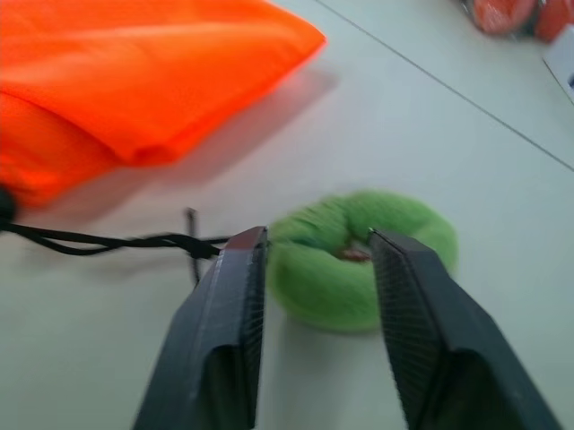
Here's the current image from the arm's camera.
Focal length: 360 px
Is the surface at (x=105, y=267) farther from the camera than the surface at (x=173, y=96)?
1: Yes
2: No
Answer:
2
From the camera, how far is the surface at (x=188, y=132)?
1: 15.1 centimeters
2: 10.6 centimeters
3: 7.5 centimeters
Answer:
1
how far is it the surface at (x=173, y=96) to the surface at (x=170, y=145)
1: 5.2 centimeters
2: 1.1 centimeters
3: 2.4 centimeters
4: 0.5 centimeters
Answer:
3
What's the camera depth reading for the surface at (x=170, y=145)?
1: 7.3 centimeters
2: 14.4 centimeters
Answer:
2
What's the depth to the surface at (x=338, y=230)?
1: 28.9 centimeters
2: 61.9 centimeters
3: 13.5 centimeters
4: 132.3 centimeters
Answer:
3
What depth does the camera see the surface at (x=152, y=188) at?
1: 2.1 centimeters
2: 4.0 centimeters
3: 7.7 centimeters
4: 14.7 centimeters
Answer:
4
